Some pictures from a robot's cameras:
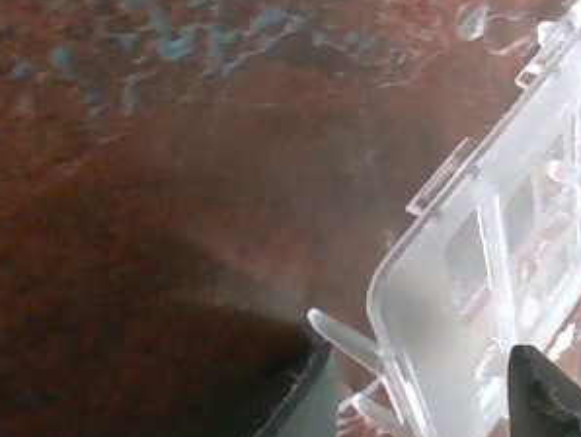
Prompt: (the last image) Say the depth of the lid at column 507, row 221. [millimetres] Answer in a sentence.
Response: That's 140 mm.

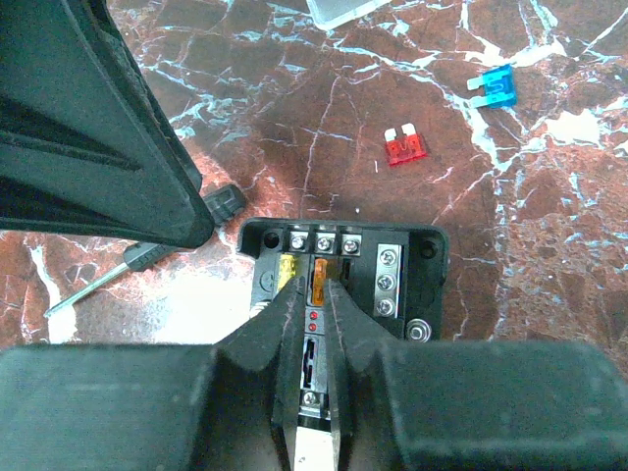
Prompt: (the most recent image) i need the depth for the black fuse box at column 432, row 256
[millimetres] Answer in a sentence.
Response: That's 164 mm.

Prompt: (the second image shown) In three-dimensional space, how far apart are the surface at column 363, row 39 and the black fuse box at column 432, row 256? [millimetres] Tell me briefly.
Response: Around 120 mm, point to point.

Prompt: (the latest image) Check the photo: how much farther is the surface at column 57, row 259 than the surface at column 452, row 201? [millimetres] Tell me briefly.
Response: 58 mm, approximately.

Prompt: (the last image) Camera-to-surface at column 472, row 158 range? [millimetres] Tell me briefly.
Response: Maybe 179 mm.

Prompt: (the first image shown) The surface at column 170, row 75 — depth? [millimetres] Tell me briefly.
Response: Around 103 mm.

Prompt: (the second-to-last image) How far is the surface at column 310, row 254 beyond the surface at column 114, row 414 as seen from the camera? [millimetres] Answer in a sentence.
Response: I'd say 22 mm.

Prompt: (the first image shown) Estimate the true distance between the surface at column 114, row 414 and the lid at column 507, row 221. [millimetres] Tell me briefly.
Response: approx 76 mm

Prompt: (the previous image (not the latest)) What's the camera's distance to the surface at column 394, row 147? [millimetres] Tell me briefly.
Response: 146 mm or so.

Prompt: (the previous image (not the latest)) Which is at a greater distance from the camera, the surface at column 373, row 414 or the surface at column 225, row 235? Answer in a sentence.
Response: The surface at column 373, row 414, it's more distant.

